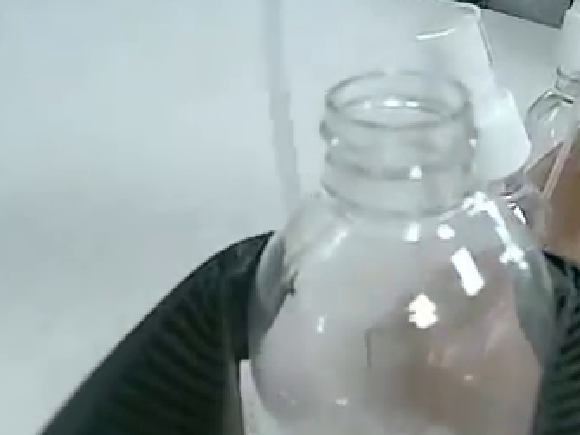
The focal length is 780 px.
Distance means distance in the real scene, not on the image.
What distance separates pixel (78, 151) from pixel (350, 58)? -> 17.8 centimeters or so.
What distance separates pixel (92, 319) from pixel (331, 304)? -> 24.9 centimeters or so.
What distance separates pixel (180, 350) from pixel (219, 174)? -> 31.7 centimeters or so.
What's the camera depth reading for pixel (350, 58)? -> Pixel (350, 58) sits about 51.0 centimeters away.
